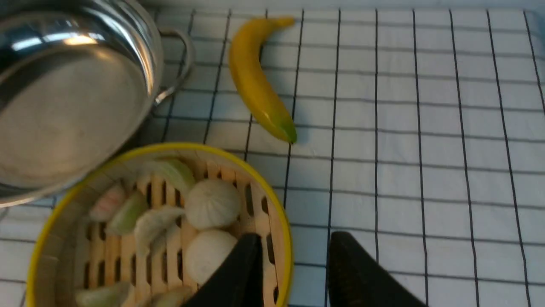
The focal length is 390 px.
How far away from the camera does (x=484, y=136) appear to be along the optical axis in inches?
16.82

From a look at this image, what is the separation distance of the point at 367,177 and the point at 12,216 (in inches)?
14.99

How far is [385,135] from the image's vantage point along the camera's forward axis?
0.432m

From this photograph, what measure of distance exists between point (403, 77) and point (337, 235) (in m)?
0.392

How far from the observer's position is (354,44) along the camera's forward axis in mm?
484

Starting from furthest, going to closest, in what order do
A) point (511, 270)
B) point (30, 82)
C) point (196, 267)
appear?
point (30, 82), point (511, 270), point (196, 267)

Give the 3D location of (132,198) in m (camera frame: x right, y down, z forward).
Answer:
(-0.143, 0.036, 0.374)

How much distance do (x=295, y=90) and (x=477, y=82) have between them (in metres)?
0.213

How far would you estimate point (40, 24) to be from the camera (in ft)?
1.515

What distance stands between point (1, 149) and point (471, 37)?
22.53 inches

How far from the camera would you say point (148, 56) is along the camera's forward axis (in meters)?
0.419

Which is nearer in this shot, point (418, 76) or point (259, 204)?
point (259, 204)

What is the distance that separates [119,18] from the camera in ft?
1.454

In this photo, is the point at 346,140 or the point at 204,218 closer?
the point at 204,218

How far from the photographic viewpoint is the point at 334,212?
1.310 ft

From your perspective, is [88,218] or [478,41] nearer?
[88,218]

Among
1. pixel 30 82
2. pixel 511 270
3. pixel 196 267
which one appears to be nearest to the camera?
pixel 196 267

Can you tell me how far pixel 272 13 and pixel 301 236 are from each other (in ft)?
0.977

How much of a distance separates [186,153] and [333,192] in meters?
0.157

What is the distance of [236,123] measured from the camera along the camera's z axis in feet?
1.464

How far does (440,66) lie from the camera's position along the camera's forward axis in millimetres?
465

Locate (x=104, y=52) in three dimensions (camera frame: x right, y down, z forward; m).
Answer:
(-0.218, -0.134, 0.482)

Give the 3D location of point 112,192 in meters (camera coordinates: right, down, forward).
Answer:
(-0.162, 0.031, 0.373)
